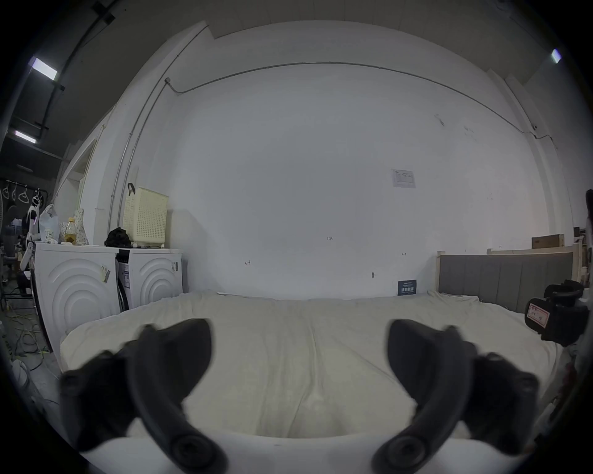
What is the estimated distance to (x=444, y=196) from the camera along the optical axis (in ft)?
4.01

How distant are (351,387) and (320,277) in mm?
964

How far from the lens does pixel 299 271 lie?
131.1cm

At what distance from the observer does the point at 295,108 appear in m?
1.45

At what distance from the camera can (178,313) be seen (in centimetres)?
72.7

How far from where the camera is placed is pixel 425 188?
49.26 inches

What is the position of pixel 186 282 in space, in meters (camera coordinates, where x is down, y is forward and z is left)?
(0.419, 1.415, 1.041)

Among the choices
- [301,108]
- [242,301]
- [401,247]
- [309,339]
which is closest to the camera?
[309,339]

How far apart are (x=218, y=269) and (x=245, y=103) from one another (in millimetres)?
1769

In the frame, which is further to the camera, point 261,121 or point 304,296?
point 261,121

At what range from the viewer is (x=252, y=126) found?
147.7cm

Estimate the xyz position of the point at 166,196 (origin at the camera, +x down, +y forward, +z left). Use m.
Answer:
(-0.381, 1.315, 1.209)

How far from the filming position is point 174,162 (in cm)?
155.6

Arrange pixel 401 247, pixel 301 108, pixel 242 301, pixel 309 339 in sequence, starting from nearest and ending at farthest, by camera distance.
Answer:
pixel 309 339 < pixel 242 301 < pixel 401 247 < pixel 301 108

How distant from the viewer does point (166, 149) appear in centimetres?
159.9

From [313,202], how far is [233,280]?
905mm

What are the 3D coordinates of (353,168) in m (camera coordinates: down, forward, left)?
(-0.577, 1.336, -0.471)

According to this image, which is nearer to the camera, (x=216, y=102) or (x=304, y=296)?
(x=304, y=296)

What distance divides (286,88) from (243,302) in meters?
2.15

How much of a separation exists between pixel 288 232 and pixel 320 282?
1.480 ft

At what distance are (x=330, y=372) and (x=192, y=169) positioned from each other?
1929mm

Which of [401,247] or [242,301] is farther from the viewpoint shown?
[401,247]

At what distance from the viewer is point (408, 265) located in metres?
1.22
